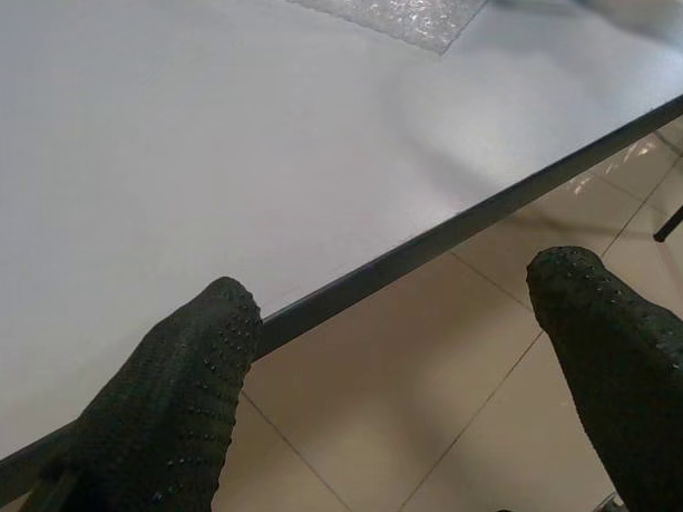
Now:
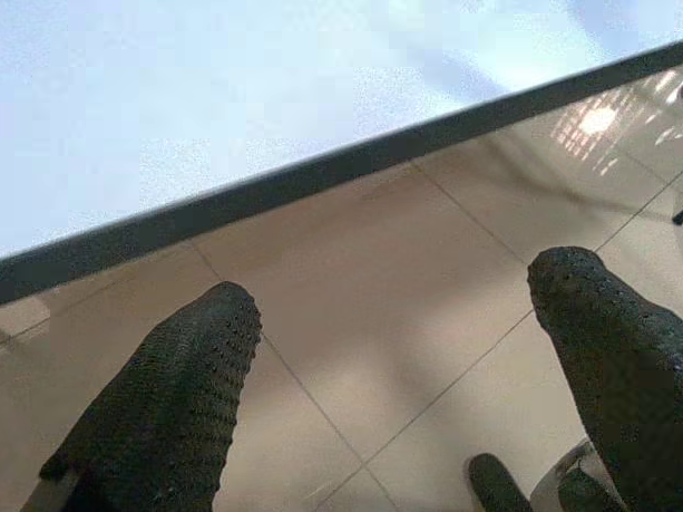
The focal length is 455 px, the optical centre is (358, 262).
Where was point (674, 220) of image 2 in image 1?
[656, 237]
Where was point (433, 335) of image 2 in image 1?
[433, 385]
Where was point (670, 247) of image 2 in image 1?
[656, 264]
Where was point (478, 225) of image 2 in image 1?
[463, 266]
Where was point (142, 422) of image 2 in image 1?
on the gripper
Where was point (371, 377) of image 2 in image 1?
[374, 438]
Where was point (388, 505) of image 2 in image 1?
out of view
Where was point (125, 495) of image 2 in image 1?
on the gripper
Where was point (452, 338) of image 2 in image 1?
[453, 386]
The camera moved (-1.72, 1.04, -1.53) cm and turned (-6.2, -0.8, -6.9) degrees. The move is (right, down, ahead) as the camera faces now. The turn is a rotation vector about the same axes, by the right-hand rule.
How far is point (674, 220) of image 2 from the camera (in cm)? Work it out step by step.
In image 1: (656, 237)
Lens distortion: small
With the camera's turn undone = (656, 237) rotated by (6.2, 0.8, 6.9) degrees = (671, 224)
Disparity in y = 224 - 220 = 4 px, too small to triangulate
Depth by eye ~ 110.8 cm
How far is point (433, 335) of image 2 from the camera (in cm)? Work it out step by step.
In image 1: (433, 385)
Lens distortion: small
With the camera's turn undone = (433, 385) rotated by (6.2, 0.8, 6.9) degrees = (426, 342)
Disparity in x = 426 - 433 = -7 px, too small to triangulate
Depth by eye ~ 87.6 cm
